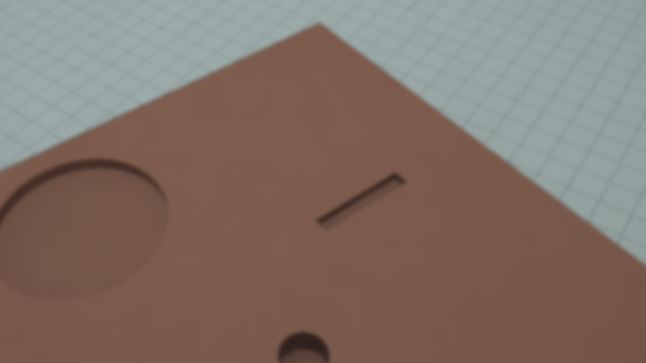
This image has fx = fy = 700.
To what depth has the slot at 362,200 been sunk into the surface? 0.3 cm
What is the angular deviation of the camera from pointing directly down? 41°
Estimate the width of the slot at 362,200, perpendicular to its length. 0.5 cm
